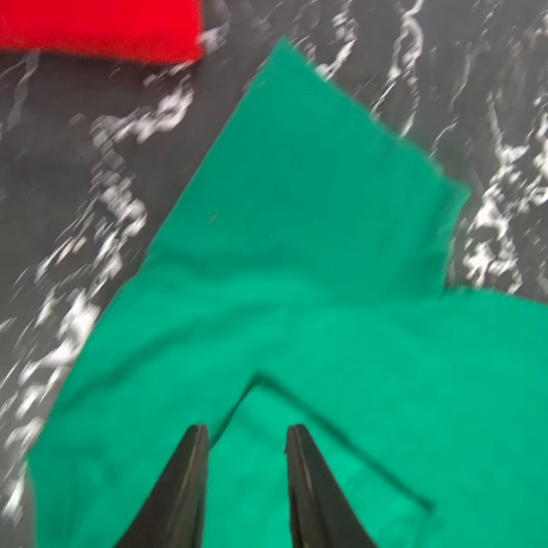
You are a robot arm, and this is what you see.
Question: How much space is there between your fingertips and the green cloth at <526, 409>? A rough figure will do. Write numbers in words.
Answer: Twenty-five centimetres.

